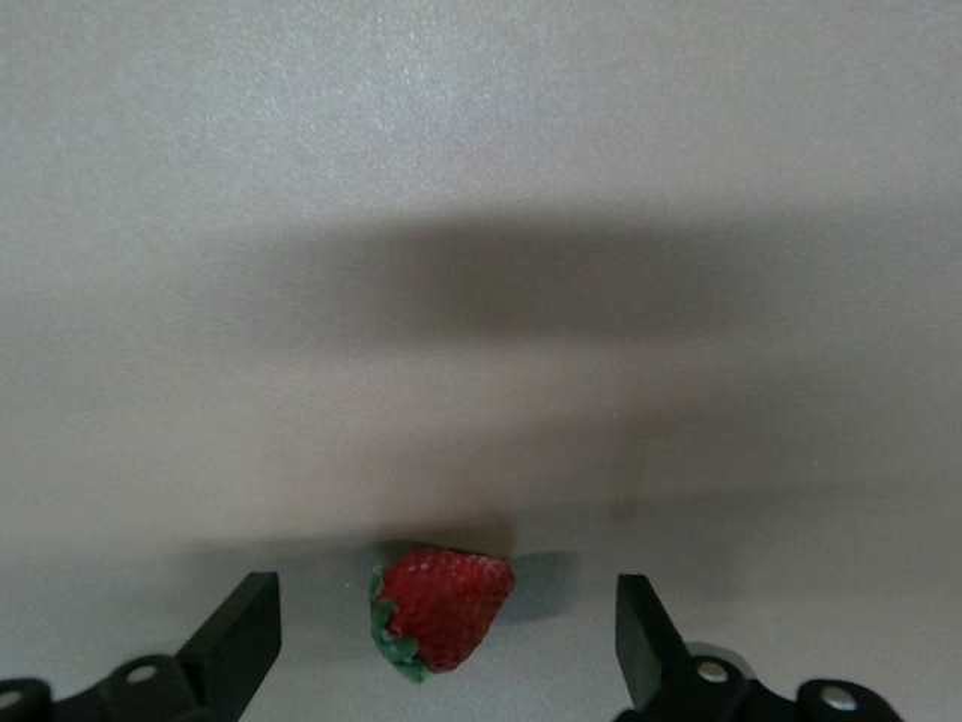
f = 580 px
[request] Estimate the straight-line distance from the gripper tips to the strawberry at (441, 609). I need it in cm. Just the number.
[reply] 2.4
